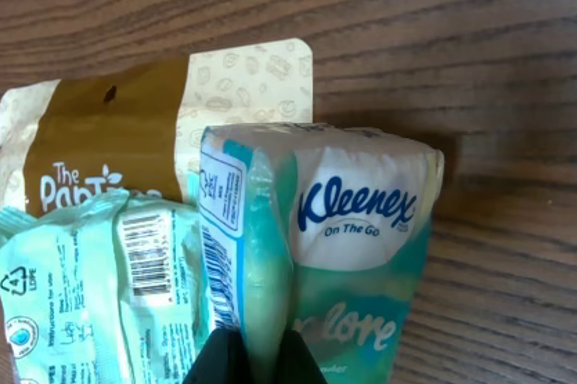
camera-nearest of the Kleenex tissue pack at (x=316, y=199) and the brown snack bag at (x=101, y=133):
The Kleenex tissue pack
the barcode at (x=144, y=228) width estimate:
0.6 inches
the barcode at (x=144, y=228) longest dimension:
1.1 inches
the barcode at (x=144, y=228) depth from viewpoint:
5.4 inches
